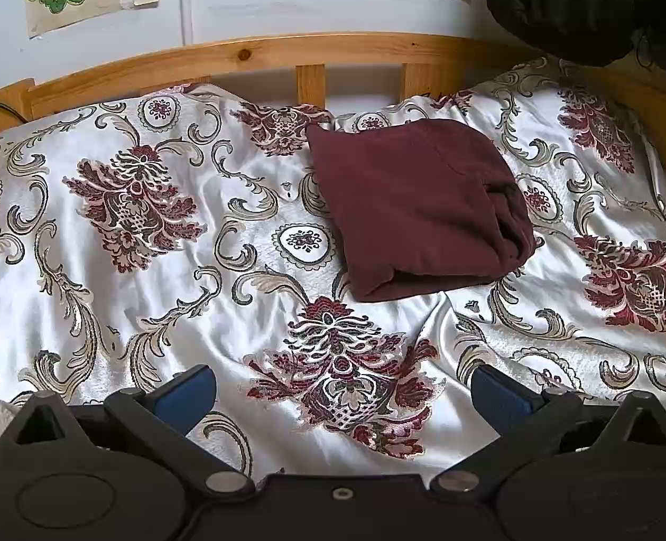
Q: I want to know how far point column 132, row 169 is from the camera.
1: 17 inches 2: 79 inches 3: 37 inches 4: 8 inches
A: 1
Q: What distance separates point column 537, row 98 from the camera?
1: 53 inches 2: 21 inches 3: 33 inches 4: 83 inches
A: 2
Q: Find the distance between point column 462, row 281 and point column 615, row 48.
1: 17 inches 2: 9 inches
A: 1
